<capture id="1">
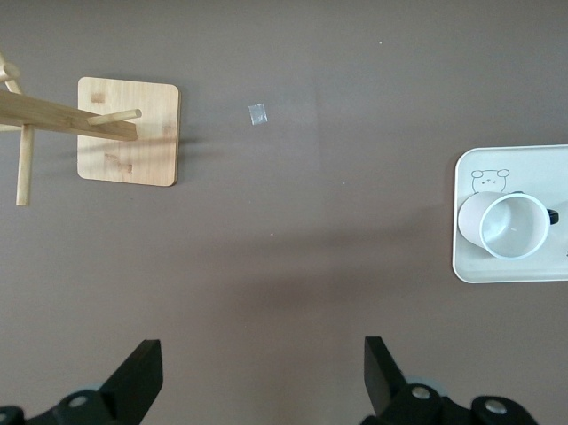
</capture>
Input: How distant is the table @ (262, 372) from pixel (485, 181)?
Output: The Euclidean distance from pixel (485, 181) to the table @ (262, 372) measures 49.3 cm.
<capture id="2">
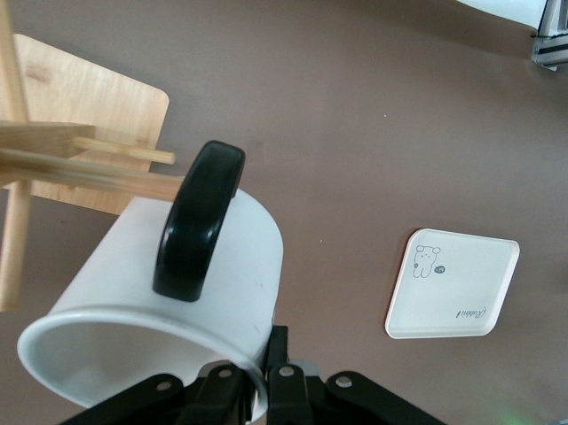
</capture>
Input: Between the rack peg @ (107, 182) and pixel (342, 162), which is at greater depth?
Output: Of the rack peg @ (107, 182) and pixel (342, 162), the one with the larger depth is pixel (342, 162).
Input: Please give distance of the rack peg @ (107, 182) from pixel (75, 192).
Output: Going straight from the rack peg @ (107, 182) to pixel (75, 192) covers 28.8 cm.
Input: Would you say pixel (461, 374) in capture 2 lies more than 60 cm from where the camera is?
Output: yes
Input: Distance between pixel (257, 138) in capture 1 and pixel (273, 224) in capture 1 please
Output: The 3D distance between pixel (257, 138) in capture 1 and pixel (273, 224) in capture 1 comes to 14.2 cm.
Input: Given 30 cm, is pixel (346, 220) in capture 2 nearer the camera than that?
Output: no
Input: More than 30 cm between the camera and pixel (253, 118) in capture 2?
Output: yes
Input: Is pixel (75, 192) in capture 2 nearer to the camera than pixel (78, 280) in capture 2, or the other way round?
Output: Of the two, pixel (78, 280) in capture 2 and pixel (75, 192) in capture 2, the one nearest the camera is pixel (78, 280) in capture 2.
